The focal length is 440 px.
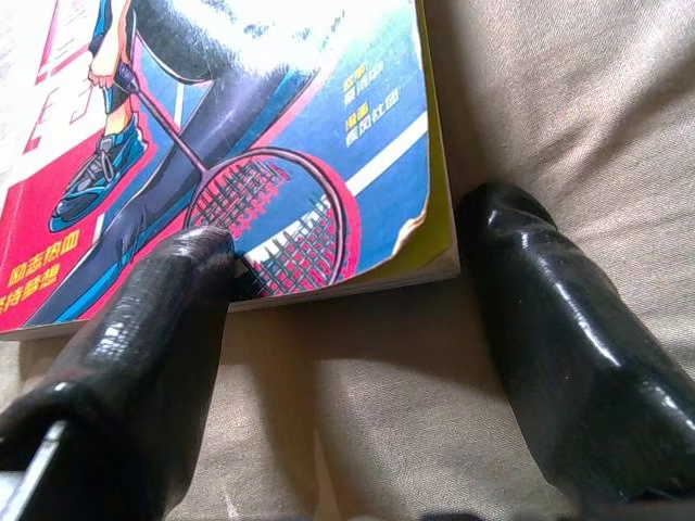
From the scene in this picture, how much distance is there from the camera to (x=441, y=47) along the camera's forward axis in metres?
0.11

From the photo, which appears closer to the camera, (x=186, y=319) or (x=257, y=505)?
(x=186, y=319)

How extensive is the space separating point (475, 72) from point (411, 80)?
0.03m

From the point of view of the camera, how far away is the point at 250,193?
0.10 m

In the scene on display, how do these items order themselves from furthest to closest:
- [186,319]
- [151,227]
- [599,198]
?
[151,227], [599,198], [186,319]

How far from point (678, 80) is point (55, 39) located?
0.634ft

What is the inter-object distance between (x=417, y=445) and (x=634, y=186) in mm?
67

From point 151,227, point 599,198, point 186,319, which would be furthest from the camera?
point 151,227

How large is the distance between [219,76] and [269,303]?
62mm

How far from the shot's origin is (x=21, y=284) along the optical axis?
0.13 metres

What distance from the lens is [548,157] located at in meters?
0.09

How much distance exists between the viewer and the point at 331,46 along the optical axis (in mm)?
97

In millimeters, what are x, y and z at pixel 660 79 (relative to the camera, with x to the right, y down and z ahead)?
(62, -35, 84)

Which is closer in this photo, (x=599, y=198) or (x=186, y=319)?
(x=186, y=319)

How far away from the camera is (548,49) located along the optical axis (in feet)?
0.31

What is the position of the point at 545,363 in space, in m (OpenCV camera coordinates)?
(0.030, 0.016, 0.065)

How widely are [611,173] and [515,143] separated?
2.0 cm

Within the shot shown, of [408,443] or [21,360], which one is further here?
[21,360]

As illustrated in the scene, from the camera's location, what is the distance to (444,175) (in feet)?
0.26

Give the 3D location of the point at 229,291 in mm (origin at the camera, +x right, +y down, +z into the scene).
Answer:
(-24, 7, 92)

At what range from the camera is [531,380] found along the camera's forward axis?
0.07 metres

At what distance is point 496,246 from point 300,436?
0.199ft

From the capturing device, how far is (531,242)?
0.07m
